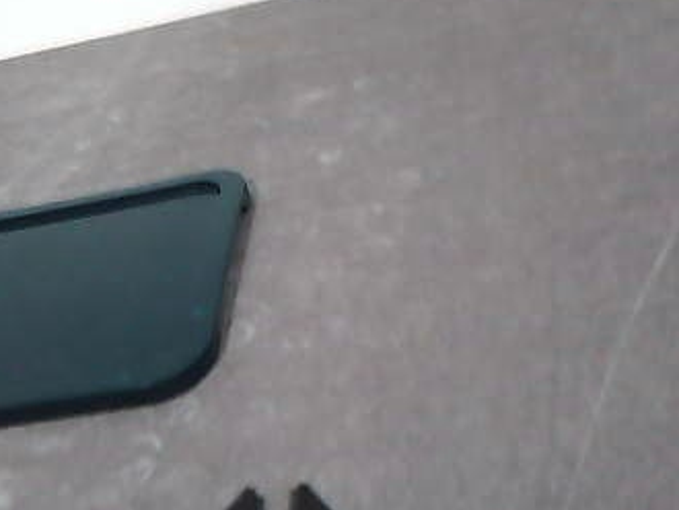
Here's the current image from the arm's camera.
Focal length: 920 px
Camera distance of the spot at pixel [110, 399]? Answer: approx. 32.6 cm
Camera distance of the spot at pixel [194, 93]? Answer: approx. 57.4 cm
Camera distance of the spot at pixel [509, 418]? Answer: approx. 28.6 cm
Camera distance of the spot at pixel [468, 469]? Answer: approx. 27.2 cm
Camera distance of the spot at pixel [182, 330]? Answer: approx. 35.2 cm
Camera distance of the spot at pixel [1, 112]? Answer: approx. 62.4 cm
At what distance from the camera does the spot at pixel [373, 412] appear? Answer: approx. 30.1 cm
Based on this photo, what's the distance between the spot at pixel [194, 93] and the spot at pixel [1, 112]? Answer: approx. 15.0 cm
